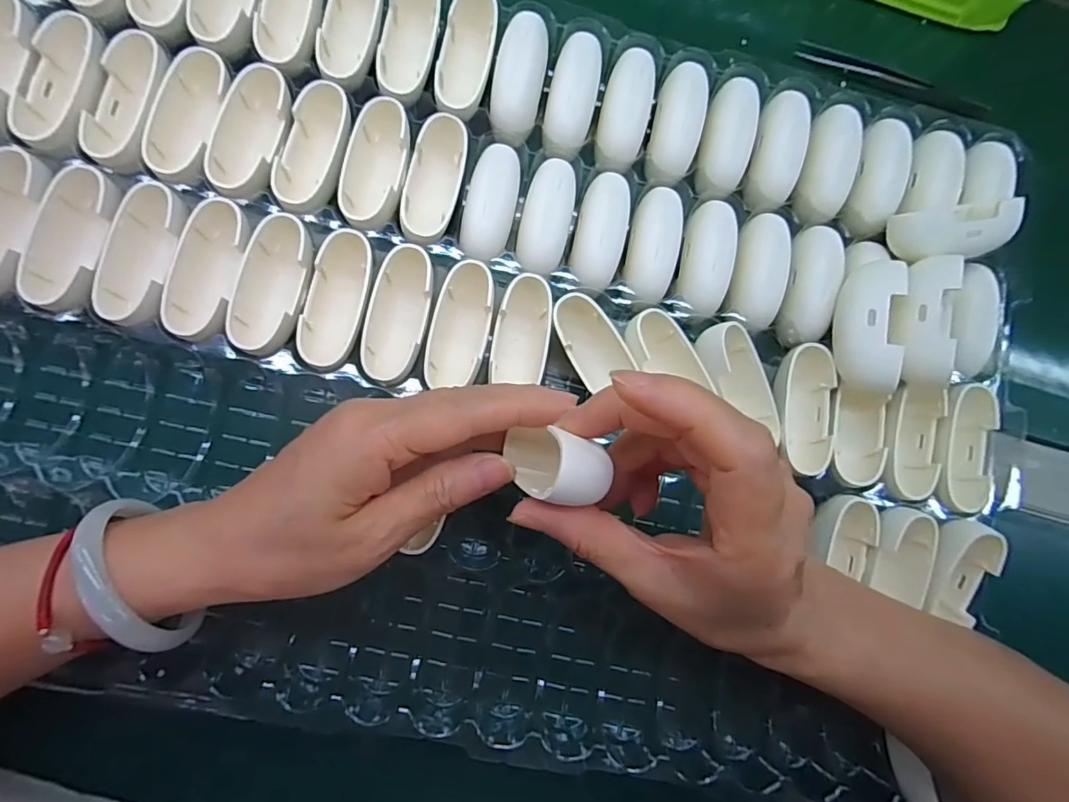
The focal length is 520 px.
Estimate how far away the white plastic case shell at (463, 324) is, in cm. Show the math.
Edges: (474, 260), (447, 387)
True size: about 6.7 cm
Size in pixels = sqrt((474 - 447)^2 + (387 - 260)^2) = 130 px
Distance = focal length * true size / size in pixels = 520 * 6.7 / 130 = 26.8 cm
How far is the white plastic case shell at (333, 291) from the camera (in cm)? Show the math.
Edges: (355, 230), (317, 369)
True size: about 7.2 cm
Size in pixels = sqrt((355 - 317)^2 + (369 - 230)^2) = 144 px
Distance = focal length * true size / size in pixels = 520 * 7.2 / 144 = 26.0 cm
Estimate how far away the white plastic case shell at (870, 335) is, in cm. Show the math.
Edges: (878, 260), (871, 392)
True size: about 6.8 cm
Size in pixels = sqrt((878 - 871)^2 + (392 - 260)^2) = 132 px
Distance = focal length * true size / size in pixels = 520 * 6.8 / 132 = 26.8 cm
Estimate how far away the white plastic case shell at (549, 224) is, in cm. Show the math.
Edges: (561, 159), (534, 273)
True size: about 6.3 cm
Size in pixels = sqrt((561 - 534)^2 + (273 - 159)^2) = 117 px
Distance = focal length * true size / size in pixels = 520 * 6.3 / 117 = 28.0 cm
